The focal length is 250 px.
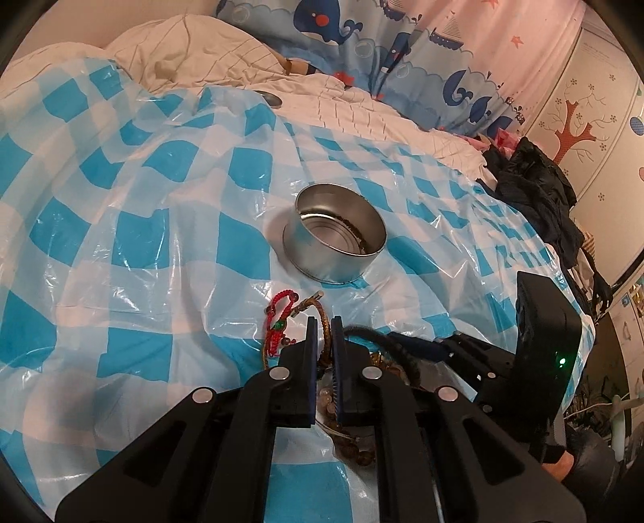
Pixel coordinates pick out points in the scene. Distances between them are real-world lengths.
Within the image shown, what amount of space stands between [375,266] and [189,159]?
0.803 ft

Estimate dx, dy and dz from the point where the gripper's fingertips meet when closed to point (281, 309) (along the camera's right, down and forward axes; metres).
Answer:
(-0.032, 0.005, 0.071)

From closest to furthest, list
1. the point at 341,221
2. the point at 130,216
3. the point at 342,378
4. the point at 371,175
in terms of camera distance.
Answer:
1. the point at 342,378
2. the point at 130,216
3. the point at 341,221
4. the point at 371,175

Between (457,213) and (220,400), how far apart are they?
0.531 metres

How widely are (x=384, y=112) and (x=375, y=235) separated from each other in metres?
0.822

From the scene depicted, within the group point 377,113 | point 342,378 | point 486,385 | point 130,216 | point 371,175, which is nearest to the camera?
point 342,378

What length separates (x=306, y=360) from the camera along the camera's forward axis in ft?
0.293

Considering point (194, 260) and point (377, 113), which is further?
point (377, 113)

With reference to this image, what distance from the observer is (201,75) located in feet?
1.643

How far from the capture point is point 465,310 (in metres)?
0.275

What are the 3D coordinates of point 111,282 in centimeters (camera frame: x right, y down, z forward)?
(-16.5, 1.6, 14.5)

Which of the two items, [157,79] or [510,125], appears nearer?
[157,79]

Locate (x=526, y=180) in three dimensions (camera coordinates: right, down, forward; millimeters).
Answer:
(817, -325, 688)

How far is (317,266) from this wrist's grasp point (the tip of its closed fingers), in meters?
0.103

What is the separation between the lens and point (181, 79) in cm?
45.9

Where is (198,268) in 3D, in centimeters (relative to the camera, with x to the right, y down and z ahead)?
(-9.3, 0.5, 17.4)

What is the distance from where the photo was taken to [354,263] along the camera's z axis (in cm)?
22.3

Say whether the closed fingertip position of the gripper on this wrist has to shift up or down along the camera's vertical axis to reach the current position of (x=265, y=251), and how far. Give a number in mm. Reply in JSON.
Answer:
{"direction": "up", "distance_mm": 45}

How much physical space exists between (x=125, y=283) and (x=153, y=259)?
0.108 ft

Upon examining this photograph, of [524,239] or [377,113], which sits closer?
[524,239]

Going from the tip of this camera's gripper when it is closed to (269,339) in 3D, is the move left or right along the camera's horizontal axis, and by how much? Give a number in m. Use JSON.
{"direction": "left", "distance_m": 0.036}

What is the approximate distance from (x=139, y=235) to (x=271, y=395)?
0.186 meters

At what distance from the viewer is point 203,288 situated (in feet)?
0.556

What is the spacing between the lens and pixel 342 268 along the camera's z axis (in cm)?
22.6

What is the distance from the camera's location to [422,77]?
2.547 ft

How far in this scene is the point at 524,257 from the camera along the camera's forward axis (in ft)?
1.686

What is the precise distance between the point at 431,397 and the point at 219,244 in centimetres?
18.4
